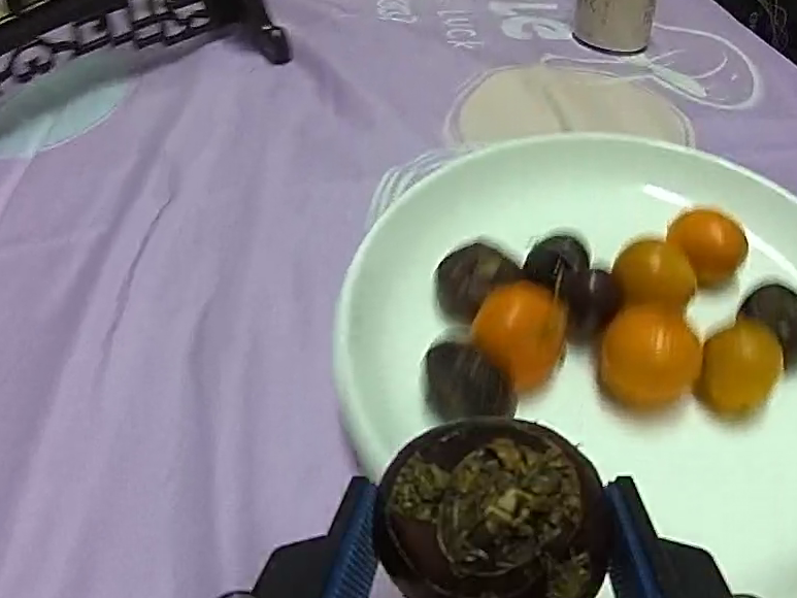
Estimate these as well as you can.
How wide is the orange located at (645, 352), so I know how far to open the claw? I need it in cm. Answer in a sentence.
Answer: I'd put it at 4.0cm.
For the dark brown fruit located at (491, 520) and the orange located at (645, 352), whose distance to the camera is larger? Answer in a sentence.
Answer: The orange, it's more distant.
